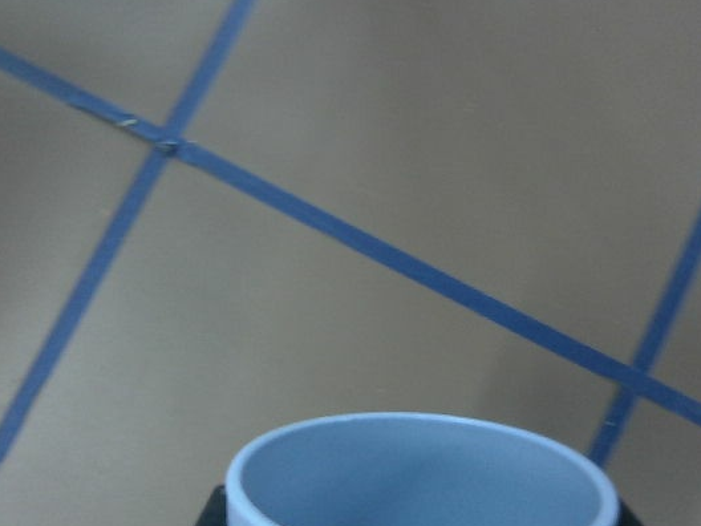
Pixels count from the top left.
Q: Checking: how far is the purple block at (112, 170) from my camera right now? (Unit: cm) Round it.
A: Not found
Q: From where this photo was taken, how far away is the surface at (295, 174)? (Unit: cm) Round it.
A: 29 centimetres
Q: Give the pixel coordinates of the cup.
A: (417, 505)
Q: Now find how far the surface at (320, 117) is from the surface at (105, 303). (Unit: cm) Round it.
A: 13 centimetres
